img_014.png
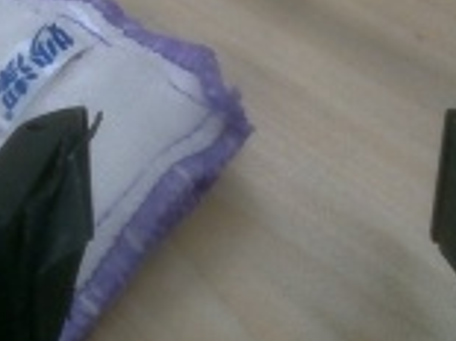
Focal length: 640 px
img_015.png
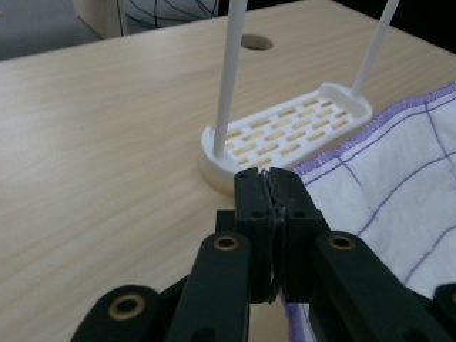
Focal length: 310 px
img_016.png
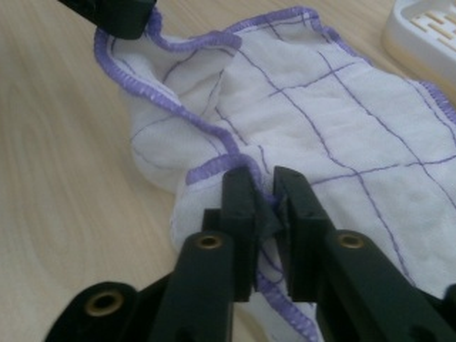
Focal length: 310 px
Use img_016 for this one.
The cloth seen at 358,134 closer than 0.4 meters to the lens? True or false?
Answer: True.
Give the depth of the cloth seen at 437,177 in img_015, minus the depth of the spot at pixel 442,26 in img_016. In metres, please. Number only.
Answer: -0.034
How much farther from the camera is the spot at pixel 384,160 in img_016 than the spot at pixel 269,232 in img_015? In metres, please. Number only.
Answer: 0.091
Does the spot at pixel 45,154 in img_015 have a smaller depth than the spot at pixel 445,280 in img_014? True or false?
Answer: False.
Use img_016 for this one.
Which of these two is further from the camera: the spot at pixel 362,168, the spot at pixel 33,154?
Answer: spot at pixel 33,154
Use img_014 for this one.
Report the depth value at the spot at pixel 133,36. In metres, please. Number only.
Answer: 0.138
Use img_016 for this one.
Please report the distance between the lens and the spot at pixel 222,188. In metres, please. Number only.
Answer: 0.094
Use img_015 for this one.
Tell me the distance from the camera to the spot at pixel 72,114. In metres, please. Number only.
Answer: 0.266
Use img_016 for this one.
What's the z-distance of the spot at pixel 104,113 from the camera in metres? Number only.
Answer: 0.220
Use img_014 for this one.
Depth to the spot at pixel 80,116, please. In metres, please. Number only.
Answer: 0.090
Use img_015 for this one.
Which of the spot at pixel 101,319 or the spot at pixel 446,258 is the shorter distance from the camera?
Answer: spot at pixel 101,319
